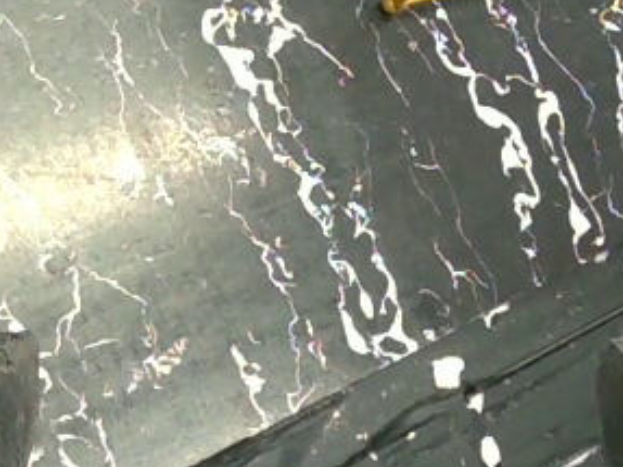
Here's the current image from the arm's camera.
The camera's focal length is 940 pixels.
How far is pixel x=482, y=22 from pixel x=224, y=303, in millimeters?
249mm.
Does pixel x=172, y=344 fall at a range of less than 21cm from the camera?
Nope.
